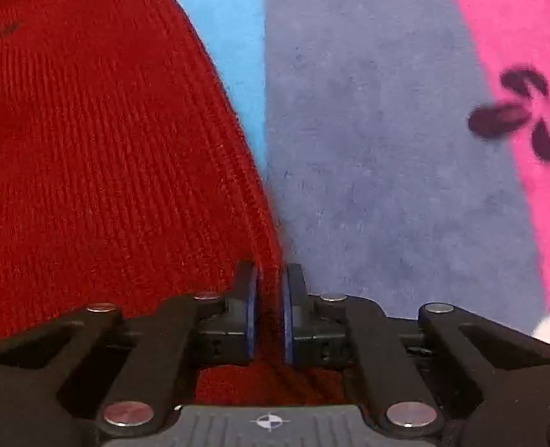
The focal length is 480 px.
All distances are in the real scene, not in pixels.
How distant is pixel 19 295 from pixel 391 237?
17.0 cm

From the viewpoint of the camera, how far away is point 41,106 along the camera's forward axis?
248mm

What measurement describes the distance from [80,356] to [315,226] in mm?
154

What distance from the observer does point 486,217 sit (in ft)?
0.657

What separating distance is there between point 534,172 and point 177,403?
199 mm

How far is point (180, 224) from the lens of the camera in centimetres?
19.6

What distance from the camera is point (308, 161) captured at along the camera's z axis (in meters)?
0.234

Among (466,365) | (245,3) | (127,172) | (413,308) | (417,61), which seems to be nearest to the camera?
(466,365)

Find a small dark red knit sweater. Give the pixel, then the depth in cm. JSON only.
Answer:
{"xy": [18, 130], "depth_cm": 24.6}

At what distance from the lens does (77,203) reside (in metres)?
0.214

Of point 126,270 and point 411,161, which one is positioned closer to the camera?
point 126,270

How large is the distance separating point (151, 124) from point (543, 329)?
0.659ft

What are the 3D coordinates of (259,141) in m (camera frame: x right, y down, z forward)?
(-0.008, -0.042, 0.245)

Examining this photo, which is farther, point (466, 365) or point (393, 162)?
point (393, 162)

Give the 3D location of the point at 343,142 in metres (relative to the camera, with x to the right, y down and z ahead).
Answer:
(0.034, -0.040, 0.233)

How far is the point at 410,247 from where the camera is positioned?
0.203 metres

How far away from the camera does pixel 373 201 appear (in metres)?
0.216

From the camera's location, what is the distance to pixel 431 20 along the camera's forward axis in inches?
10.16
